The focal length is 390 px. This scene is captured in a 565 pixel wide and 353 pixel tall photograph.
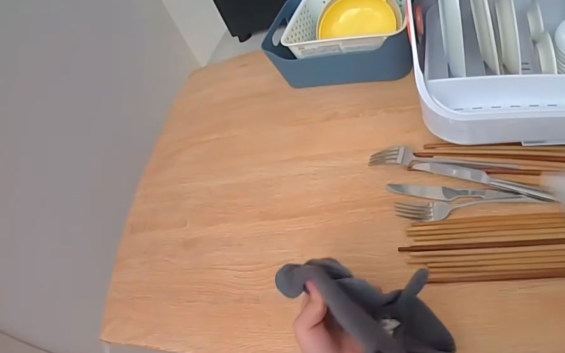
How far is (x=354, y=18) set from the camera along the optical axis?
0.622m

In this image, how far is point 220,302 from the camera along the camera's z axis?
501 millimetres

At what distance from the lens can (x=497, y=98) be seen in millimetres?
446

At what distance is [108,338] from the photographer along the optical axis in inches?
24.08

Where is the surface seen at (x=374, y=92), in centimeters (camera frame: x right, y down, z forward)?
(13.9, -13.5, 60.6)

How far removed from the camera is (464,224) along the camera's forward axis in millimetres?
404

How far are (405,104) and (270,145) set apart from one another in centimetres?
21.9

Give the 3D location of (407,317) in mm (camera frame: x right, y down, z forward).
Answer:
(112, 132, 333)

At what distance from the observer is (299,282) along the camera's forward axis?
1.138 feet

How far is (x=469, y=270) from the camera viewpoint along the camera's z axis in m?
0.369

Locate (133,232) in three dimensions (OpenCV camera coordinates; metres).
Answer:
(-0.279, 0.085, 0.673)

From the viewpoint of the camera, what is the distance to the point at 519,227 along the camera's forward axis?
1.216 feet

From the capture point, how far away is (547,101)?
412 millimetres
